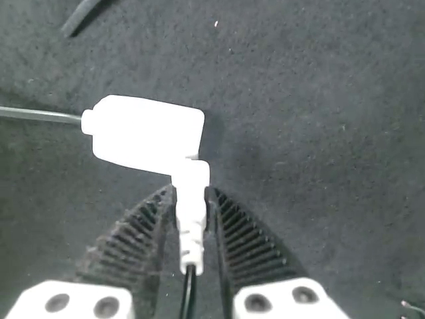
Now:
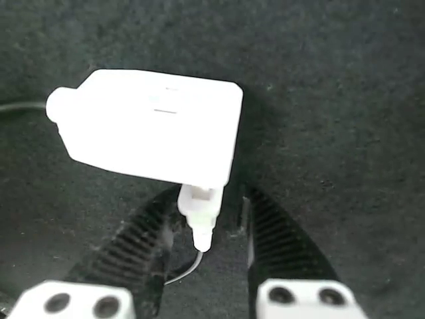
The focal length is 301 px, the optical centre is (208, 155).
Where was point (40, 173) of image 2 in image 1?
[40, 209]
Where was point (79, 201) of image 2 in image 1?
[71, 228]
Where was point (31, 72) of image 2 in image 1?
[27, 131]
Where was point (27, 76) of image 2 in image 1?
[25, 135]
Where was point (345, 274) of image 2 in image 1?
[290, 246]
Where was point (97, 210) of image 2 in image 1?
[86, 233]
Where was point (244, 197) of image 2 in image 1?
on the gripper
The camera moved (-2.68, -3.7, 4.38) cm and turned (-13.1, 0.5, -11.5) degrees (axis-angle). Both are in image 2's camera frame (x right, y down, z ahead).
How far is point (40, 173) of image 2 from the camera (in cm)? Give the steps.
In image 1: (40, 209)
Lens distortion: small
With the camera's turn undone = (40, 209) rotated by (13.1, -0.5, 11.5) degrees = (36, 105)
Shift in y = 105 - 173 = -68 px
Pixels from centre = 105 - 155 = -50 px
Depth = (focal length * move down - pixels from centre * move ahead) / shift = (301 * (-3.7) - (-50) * 4.38) / (-68) = (-1113.7 - (-219)) / (-68) = -894.7 / (-68) = 13.2 cm
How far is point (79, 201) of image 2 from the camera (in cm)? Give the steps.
In image 1: (71, 228)
Lens distortion: small
With the camera's turn undone = (71, 228) rotated by (13.1, -0.5, 11.5) degrees = (66, 130)
Shift in y = 130 - 201 = -71 px
Pixels from centre = 130 - 155 = -25 px
Depth = (focal length * move down - pixels from centre * move ahead) / shift = (301 * (-3.7) - (-25) * 4.38) / (-71) = (-1113.7 - (-109.5)) / (-71) = -1004.2 / (-71) = 14.1 cm
